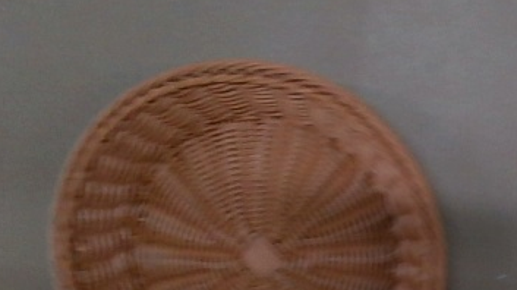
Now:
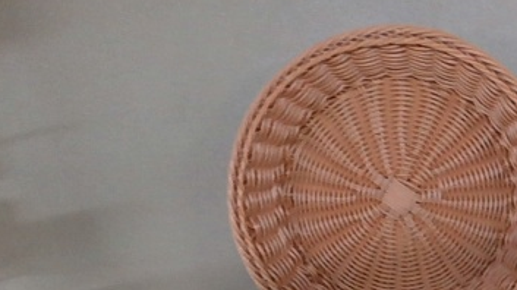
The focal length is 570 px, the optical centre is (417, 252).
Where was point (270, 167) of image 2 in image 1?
[118, 184]
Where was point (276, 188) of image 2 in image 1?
[122, 207]
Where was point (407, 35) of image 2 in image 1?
[304, 85]
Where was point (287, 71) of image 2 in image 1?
[153, 84]
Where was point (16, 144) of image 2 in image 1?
out of view
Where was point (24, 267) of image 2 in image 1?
out of view
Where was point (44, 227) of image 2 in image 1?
out of view
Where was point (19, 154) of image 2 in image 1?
out of view
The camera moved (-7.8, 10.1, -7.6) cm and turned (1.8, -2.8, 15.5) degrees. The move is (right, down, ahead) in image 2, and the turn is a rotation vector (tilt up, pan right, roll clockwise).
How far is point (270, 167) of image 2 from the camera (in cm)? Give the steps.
Match in image 1: (118, 184)
Lens distortion: small
With the camera's turn undone = (118, 184) rotated by (-1.8, 2.8, -15.5) degrees = (148, 280)
Disparity in x = 148 - 270 = -122 px
Pixels from centre = 148 - 417 = -269 px
Depth = (focal length × move right - pixels from centre × move ahead) / disparity = (570 × (-7.8) - (-269) × (-7.6)) / (-122) = (-4446 - 2044.4) / (-122) = -6490.4 / (-122) = 53.2 cm
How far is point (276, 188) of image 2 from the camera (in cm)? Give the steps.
Match in image 1: (122, 207)
Lens distortion: small
With the camera's turn undone = (122, 207) rotated by (-1.8, 2.8, -15.5) degrees = (157, 300)
Disparity in x = 157 - 276 = -119 px
Pixels from centre = 157 - 417 = -260 px
Depth = (focal length × move right - pixels from centre × move ahead) / disparity = (570 × (-7.8) - (-260) × (-7.6)) / (-119) = (-4446 - 1976) / (-119) = -6422 / (-119) = 54.0 cm
